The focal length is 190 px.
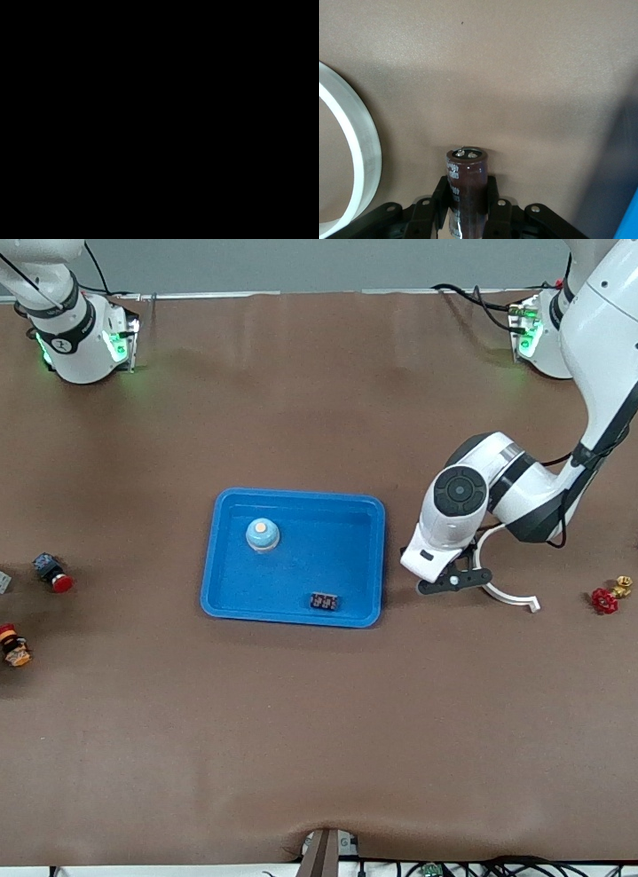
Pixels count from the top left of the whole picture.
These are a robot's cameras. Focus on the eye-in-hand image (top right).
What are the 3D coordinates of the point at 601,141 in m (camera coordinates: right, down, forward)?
(0.089, 0.015, 0.140)

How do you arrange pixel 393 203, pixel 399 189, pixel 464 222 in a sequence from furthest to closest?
1. pixel 399 189
2. pixel 464 222
3. pixel 393 203

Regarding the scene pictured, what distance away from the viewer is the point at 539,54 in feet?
0.434

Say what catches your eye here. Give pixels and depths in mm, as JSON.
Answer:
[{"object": "dark capacitor", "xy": [465, 171], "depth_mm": 127}]

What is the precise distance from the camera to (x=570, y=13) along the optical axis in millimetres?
125

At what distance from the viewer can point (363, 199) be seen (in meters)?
0.144

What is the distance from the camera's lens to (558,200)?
153 millimetres

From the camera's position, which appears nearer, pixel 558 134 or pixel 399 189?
pixel 558 134

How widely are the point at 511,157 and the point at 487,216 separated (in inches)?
1.85

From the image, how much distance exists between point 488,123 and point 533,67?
5.1cm

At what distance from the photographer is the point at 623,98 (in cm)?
13.3

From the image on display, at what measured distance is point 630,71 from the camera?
129 mm

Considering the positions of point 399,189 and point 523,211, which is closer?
point 523,211

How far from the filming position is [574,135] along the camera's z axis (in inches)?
5.57

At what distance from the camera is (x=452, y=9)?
0.430 feet

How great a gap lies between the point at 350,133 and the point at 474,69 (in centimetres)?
9.6

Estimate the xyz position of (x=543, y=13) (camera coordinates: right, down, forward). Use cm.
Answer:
(4.2, -7.2, 12.7)

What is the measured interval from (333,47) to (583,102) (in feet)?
0.615
